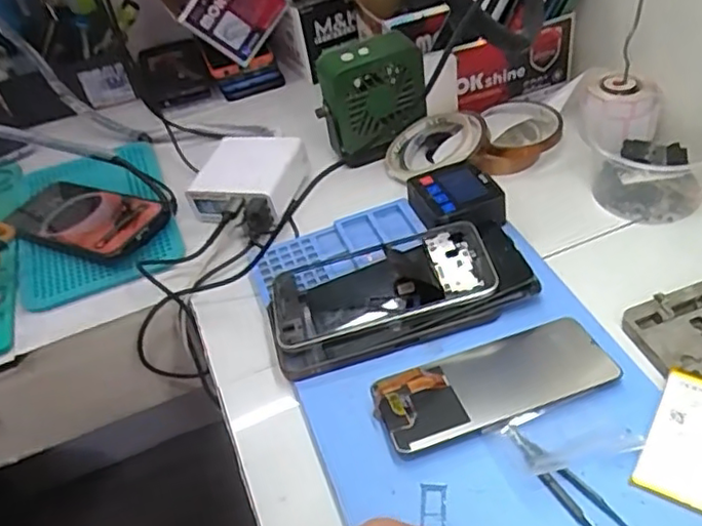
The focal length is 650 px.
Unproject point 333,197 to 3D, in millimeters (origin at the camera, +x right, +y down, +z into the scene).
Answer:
(-16, -64, 643)

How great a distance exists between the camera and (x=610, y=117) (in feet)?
1.980

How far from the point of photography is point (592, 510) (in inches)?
13.98

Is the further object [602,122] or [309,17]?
[309,17]

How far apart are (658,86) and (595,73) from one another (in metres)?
0.062

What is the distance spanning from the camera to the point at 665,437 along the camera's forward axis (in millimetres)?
378

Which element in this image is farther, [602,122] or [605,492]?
[602,122]

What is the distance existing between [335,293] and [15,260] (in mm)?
326

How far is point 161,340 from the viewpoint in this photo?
57.9 cm

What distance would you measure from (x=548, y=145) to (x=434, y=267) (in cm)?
20.8

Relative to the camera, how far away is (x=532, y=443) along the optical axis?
0.391 m

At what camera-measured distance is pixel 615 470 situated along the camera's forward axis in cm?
37.5

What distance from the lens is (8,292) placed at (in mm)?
598

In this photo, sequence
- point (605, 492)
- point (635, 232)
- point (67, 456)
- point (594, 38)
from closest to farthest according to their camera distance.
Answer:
point (605, 492) → point (635, 232) → point (594, 38) → point (67, 456)

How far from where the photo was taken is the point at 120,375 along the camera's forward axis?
59.1 cm

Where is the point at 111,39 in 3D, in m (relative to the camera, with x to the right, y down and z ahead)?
(-0.276, -0.261, 0.794)

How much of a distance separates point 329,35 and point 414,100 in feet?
0.673

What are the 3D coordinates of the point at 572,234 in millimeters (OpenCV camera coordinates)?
(193, -25, 548)

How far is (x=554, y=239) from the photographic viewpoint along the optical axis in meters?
0.549

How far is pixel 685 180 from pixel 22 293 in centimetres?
58.7

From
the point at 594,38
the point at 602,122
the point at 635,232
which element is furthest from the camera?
the point at 594,38

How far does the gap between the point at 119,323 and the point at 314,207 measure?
8.03 inches
